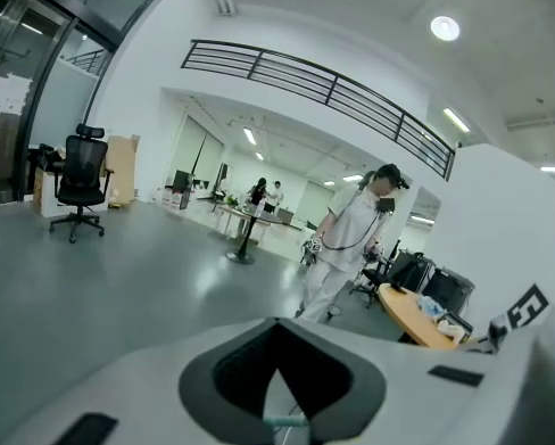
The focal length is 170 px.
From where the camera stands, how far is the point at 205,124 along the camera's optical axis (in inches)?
180.65

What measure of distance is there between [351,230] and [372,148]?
2.144 m

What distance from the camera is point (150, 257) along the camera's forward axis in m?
1.479

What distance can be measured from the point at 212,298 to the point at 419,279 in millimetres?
2995

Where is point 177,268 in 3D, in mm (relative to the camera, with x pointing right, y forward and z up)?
(-996, 1539, -444)

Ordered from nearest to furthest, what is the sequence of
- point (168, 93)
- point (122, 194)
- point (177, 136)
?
1. point (122, 194)
2. point (168, 93)
3. point (177, 136)

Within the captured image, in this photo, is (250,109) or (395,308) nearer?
(395,308)

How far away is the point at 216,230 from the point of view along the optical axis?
3.174m

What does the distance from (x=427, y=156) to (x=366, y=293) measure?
2805 mm

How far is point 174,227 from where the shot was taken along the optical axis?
8.164ft

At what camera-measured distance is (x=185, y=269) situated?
5.191 ft

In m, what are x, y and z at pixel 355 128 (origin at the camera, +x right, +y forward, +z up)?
(1.261, 2.495, 1.561)

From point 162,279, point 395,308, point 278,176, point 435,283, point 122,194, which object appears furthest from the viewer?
point 278,176

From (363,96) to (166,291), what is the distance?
3.787 m

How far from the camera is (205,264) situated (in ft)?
5.992

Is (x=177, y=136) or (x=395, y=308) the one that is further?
(x=177, y=136)

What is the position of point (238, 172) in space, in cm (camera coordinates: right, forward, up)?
(-118.6, 506.9, 152.8)

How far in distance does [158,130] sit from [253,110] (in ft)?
6.413

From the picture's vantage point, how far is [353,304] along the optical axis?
2.155 meters

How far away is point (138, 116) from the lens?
7.339 feet

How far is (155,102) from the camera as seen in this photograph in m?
2.453

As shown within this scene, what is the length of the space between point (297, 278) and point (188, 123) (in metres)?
4.574

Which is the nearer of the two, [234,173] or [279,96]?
[279,96]
